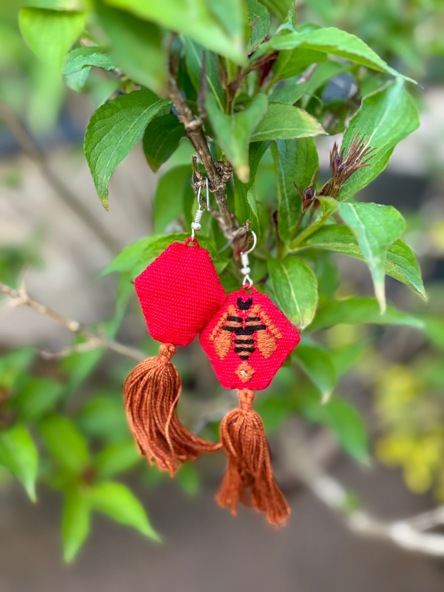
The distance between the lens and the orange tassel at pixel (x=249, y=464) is 22.1 centimeters.
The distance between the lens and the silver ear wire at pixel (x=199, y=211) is 20.1 centimeters.
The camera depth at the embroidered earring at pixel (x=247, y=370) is 20.2 centimeters.
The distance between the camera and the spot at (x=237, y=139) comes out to 16.1 centimeters.
